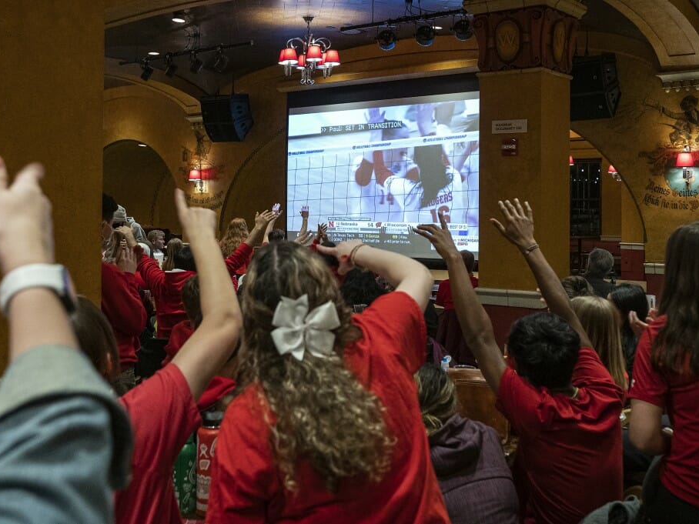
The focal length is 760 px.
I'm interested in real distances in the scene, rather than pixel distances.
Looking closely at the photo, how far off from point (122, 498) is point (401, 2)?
8614mm

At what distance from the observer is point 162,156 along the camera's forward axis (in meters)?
14.2

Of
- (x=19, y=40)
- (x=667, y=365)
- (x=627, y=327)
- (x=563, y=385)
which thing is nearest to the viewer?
(x=667, y=365)

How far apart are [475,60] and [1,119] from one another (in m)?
8.45

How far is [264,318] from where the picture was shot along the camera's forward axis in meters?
1.32

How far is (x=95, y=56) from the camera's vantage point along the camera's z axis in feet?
10.1

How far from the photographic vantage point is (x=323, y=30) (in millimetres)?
10688

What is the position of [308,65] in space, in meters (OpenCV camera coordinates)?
(-0.50, -2.40, 9.28)

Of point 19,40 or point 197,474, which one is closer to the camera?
point 197,474

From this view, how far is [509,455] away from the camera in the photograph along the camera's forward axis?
2.60 m

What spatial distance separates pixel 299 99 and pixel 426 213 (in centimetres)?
317

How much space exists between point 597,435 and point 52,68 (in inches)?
91.7

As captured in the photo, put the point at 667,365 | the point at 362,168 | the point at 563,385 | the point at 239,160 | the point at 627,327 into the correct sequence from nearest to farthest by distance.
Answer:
the point at 667,365
the point at 563,385
the point at 627,327
the point at 362,168
the point at 239,160

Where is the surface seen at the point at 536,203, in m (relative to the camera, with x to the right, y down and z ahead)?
(1.59, -0.50, 6.49)

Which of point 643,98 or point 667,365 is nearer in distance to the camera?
point 667,365

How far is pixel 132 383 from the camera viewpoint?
327 cm

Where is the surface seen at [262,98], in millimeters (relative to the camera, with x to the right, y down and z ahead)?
(-1451, -2748, 12798)

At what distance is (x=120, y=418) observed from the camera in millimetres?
596

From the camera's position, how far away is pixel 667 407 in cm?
194

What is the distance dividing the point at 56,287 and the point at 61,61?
8.53 ft

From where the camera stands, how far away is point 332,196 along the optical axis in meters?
10.6

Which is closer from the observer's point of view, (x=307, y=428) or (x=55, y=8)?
(x=307, y=428)

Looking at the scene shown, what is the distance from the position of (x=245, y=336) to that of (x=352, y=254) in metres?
0.55
